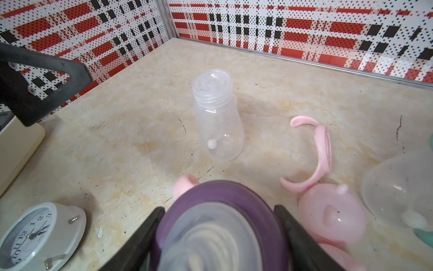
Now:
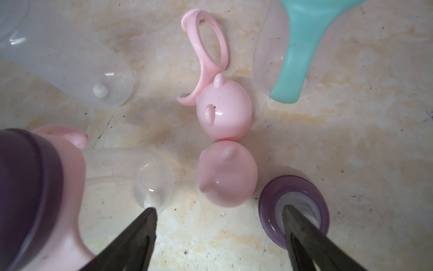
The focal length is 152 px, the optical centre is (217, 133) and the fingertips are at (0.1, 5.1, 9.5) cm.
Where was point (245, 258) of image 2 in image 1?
out of view
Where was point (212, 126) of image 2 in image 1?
[328, 227]
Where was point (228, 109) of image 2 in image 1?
[350, 220]
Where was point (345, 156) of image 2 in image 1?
out of view
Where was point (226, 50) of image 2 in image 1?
[331, 156]
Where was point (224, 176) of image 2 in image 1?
out of view
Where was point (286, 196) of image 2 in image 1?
out of view
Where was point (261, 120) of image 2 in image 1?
[366, 239]
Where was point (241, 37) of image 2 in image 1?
[343, 149]
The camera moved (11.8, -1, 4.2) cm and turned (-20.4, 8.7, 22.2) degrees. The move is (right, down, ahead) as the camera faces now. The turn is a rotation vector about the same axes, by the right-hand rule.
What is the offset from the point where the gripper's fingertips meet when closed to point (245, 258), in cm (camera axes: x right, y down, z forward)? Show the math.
In image 1: out of view, so can't triangulate
Depth ≈ 16.2 cm
Right of the camera ≈ 3.0 cm
Down from the camera ≈ 12.4 cm
Offset = (right, down, depth) - fingertips = (3.0, 12.4, 16.2) - (0.1, 5.1, 9.5) = (2.9, 7.3, 6.7) cm
If I closed now, would that point be between the fingertips? no
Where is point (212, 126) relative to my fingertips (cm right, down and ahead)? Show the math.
In image 1: (328, 227)
Lens distortion: small
Corrected for the turn = (328, 227) rotated by (20.4, -8.7, -22.2) degrees = (301, 125)
Shift in x = 301 - 212 = 89 px
Pixels from centre = 301 - 217 = 84 px
Depth = (focal length × move right - pixels from centre × move ahead) / shift = (152 × 11.8 - 84 × 4.2) / 89 = (1793.6 - 352.8) / 89 = 1440.8 / 89 = 16.2 cm
Right of the camera = (x - centre x) × depth / focal length = (212 - 217) × 16.2 / 152 = -0.5 cm
Down from the camera = (y - centre y) × depth / focal length = (126 - 133) × 16.2 / 152 = -0.7 cm
Offset = (right, down, depth) - fingertips = (-0.5, -0.7, 16.2) - (0.1, 5.1, 9.5) = (-0.6, -5.8, 6.7) cm
If I closed now, would that point be between the fingertips? no
